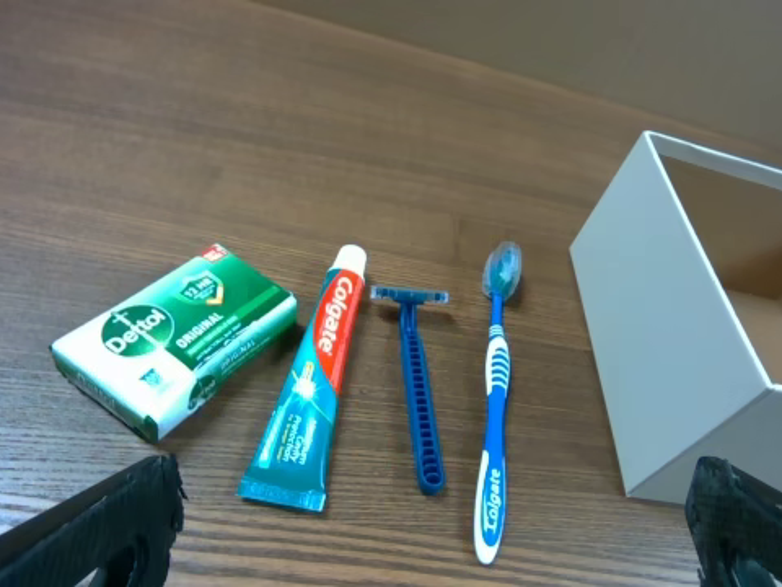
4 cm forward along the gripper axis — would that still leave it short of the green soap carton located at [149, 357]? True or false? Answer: True.
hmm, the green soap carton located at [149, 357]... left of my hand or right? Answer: I'd say left.
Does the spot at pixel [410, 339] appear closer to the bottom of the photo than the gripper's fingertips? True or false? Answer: False.
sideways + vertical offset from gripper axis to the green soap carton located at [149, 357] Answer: Shift 11.7 cm left and 4.5 cm down.
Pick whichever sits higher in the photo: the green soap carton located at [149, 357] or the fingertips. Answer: The green soap carton located at [149, 357] is higher in the photo.
